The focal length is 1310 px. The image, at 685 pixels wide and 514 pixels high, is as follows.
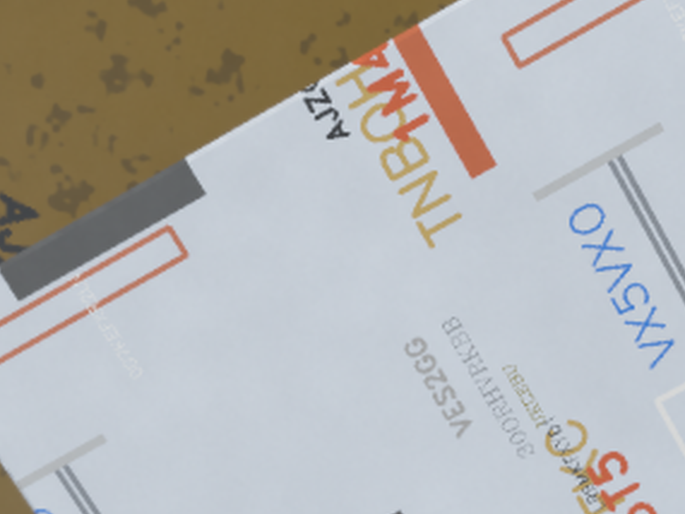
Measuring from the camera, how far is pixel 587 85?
16.5 cm

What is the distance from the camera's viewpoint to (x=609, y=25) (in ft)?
0.537

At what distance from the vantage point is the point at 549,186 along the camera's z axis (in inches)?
6.60

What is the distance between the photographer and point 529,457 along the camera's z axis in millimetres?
173

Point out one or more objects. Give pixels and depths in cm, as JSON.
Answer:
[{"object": "box", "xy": [602, 457], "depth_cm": 17.1}]
